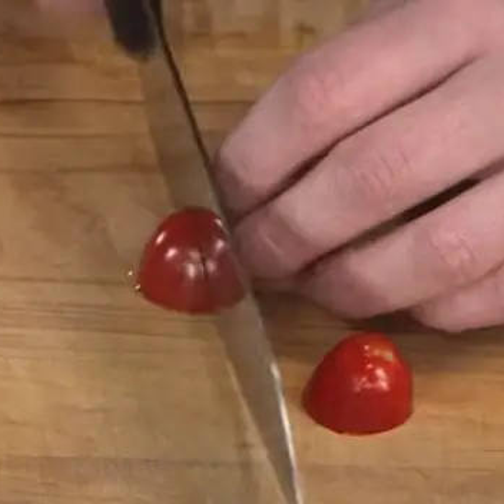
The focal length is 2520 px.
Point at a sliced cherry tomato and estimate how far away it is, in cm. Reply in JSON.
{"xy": [189, 264], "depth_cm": 55.2}
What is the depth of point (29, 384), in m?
0.553
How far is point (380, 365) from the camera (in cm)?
54.4
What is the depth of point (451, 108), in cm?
52.9
